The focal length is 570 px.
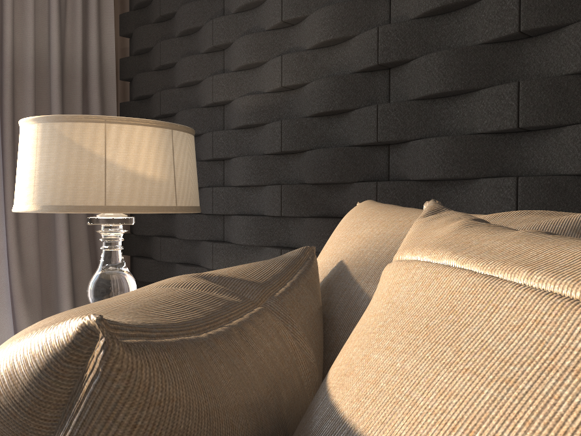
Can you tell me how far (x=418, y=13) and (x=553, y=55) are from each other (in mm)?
372

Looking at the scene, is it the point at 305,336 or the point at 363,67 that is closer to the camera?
the point at 305,336

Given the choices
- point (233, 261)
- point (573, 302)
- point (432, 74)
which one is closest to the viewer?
point (573, 302)

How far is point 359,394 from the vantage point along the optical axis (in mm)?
294

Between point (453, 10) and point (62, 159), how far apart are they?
38.3 inches

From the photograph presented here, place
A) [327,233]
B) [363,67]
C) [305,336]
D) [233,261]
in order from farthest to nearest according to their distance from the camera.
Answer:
[233,261]
[327,233]
[363,67]
[305,336]

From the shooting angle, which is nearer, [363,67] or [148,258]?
[363,67]

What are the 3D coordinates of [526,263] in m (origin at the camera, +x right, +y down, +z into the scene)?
(0.13, 0.02, 0.30)

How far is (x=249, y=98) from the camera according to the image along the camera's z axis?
1.91 m

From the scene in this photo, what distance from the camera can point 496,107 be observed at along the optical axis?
3.95 feet

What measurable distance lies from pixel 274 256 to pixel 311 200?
24 centimetres

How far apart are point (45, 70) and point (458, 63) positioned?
1.99 m

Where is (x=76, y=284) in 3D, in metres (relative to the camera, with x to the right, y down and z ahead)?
(-0.92, 0.29, 2.59)

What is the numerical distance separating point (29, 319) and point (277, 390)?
2289mm

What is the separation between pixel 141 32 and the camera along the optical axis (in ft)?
8.27

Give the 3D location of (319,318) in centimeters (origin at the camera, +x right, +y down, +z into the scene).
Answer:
(3, 11, 62)

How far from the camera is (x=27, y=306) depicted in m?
2.42

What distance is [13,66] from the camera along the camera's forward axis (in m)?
2.49

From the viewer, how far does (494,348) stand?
0.25 m

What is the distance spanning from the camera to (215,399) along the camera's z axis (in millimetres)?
282

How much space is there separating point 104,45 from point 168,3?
22.1 inches

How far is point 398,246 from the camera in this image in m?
0.67

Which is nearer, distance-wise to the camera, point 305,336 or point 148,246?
point 305,336
